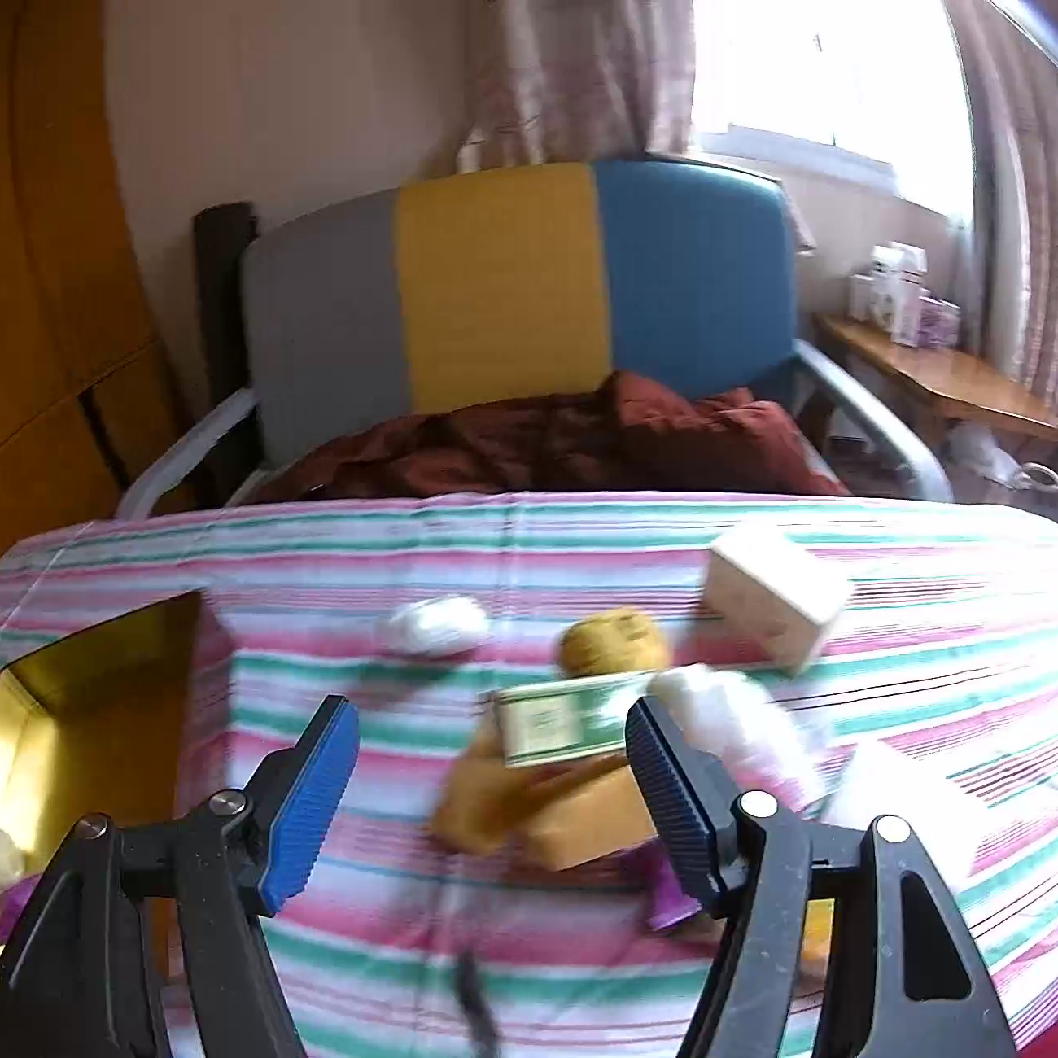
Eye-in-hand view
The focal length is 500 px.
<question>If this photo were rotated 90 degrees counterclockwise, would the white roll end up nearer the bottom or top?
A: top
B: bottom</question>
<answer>A</answer>
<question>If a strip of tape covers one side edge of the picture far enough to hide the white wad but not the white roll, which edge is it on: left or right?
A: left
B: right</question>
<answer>A</answer>
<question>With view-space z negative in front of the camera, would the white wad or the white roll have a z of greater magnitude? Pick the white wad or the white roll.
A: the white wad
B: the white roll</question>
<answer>A</answer>
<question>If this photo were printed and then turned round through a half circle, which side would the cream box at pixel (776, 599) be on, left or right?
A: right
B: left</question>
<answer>B</answer>
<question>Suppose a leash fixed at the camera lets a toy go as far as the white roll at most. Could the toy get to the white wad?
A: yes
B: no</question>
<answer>B</answer>
